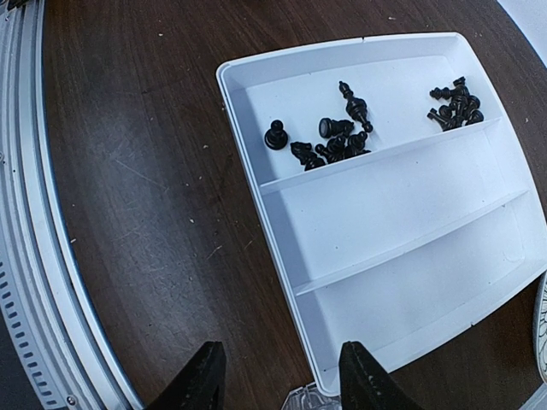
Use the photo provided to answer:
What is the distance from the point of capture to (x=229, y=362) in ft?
0.697

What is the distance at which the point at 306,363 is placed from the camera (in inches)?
8.51

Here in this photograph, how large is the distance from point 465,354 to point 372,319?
12.2 cm

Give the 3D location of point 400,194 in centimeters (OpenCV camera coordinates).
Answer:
(10.8, -0.8, 24.0)

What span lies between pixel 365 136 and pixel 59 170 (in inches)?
11.60

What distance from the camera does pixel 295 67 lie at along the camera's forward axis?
24.0 centimetres

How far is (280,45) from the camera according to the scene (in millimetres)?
265

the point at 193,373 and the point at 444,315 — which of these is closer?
the point at 193,373

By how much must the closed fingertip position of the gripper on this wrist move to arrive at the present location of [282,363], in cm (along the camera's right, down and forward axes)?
(0.2, 7.8, 12.3)

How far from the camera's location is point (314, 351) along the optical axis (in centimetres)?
21.1

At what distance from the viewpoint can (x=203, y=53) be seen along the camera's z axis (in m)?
0.259

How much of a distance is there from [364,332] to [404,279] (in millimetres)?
57

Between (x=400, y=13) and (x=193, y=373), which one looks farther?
(x=400, y=13)

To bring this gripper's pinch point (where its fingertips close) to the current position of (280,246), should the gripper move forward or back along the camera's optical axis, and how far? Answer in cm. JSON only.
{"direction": "forward", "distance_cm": 13.4}

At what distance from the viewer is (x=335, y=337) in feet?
0.714

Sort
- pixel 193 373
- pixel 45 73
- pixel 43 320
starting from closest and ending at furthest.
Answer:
1. pixel 193 373
2. pixel 43 320
3. pixel 45 73

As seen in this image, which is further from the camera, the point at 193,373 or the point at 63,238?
the point at 63,238

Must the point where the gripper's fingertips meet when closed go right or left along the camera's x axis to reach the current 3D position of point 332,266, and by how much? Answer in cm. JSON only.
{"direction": "right", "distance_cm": 4.3}

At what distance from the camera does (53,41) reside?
257mm

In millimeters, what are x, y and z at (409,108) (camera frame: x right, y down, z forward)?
(130, -94, 256)

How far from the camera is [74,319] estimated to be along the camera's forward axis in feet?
0.679

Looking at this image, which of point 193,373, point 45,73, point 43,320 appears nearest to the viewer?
point 193,373

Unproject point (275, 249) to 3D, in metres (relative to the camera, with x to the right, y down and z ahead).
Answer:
(-0.001, 0.031, 0.191)

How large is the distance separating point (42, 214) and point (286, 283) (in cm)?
24.4

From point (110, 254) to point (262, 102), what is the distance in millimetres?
190

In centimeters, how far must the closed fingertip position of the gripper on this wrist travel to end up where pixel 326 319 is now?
13.9

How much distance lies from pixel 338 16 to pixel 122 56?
9.55 inches
